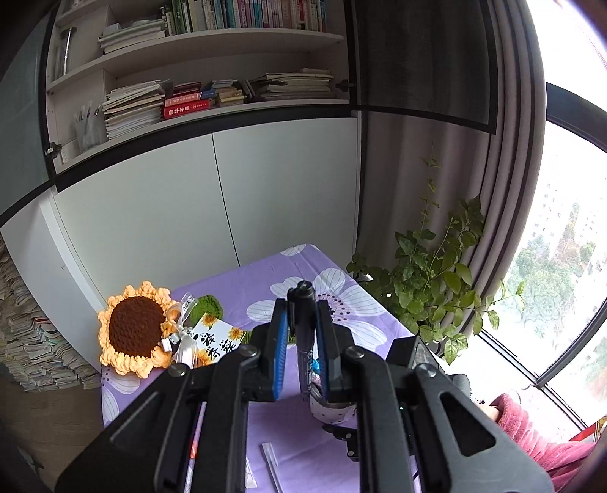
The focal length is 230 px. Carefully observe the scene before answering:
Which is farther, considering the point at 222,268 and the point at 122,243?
the point at 222,268

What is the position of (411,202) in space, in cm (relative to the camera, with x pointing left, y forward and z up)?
(-38.9, 77.4, 16.5)

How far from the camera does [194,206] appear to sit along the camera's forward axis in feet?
2.018

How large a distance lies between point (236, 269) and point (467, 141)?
74.3 centimetres

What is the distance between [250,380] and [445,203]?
0.765 m

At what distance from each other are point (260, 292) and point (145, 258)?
41.7 centimetres

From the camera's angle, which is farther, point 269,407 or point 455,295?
point 455,295

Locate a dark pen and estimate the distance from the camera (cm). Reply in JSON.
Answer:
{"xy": [304, 322], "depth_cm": 11.7}

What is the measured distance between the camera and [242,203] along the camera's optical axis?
69.6 centimetres

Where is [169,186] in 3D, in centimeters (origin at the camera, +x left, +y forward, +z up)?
(37.0, 54.6, 16.7)

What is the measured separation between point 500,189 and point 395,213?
0.438m

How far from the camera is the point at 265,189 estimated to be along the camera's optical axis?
2.334 ft

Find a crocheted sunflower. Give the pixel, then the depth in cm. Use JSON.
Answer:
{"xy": [134, 330], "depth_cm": 30.1}

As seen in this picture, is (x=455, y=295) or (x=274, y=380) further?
(x=455, y=295)

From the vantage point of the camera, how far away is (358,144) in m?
0.807

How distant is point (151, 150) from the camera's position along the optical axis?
1.571ft

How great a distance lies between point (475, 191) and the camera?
1.812 feet

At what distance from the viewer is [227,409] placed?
0.166 feet

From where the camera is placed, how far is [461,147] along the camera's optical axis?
53.8 cm
